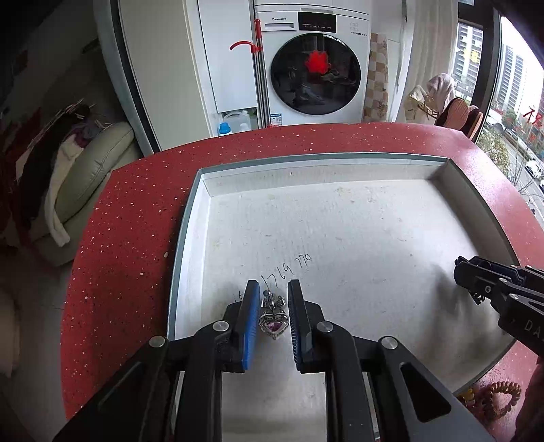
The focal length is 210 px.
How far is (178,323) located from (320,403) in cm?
9.8

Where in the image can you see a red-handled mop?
[257,51]

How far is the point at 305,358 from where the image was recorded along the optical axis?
6.4 centimetres

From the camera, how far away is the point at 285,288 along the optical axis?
0.141 metres

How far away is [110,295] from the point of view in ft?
0.482

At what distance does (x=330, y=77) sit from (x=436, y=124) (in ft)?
1.945

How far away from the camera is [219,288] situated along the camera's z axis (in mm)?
144

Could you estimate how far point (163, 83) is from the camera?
582 millimetres

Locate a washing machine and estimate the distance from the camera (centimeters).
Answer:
[313,61], 79.0 centimeters

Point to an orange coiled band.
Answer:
(503,398)

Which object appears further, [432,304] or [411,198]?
[411,198]

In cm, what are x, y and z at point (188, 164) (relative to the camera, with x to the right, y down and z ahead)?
(-11.5, -9.0, 25.3)

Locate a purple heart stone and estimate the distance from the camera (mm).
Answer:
(273, 323), 122 mm

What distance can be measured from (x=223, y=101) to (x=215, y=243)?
1112 millimetres

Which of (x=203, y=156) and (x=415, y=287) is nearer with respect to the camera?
(x=415, y=287)

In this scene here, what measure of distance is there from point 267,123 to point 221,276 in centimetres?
103.8

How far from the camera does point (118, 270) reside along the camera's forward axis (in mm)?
163

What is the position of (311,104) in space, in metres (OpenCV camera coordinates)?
(0.207, -0.711, 0.997)

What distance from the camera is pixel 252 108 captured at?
1041mm

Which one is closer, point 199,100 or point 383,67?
point 199,100

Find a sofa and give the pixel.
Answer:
(95, 163)

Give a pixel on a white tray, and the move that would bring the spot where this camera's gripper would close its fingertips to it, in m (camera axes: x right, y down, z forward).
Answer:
(340,218), offset (0.057, -0.047, 0.044)

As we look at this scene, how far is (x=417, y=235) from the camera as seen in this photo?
0.518ft
